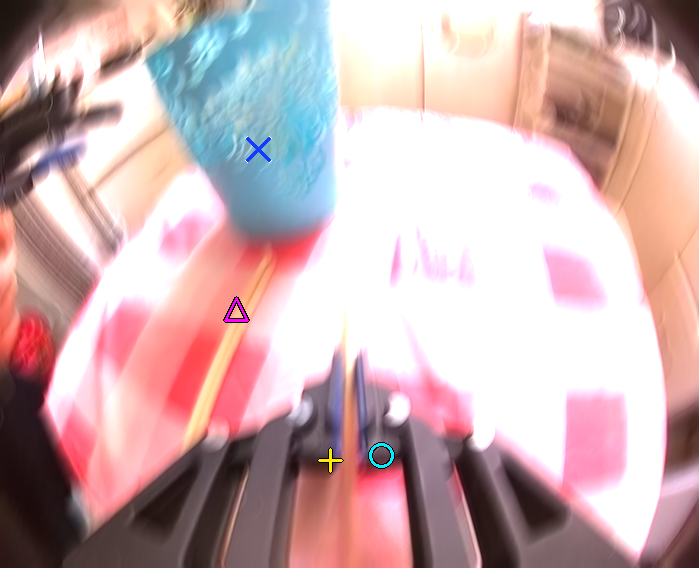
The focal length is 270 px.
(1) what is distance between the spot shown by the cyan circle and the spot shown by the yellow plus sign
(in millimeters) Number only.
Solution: 15
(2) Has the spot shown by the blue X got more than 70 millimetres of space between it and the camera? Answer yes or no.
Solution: yes
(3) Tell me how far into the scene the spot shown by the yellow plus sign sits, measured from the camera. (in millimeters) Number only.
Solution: 68
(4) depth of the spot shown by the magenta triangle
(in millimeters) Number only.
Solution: 156
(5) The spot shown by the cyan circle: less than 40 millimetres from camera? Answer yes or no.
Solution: no
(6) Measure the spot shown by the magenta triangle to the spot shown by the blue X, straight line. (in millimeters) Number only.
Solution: 96
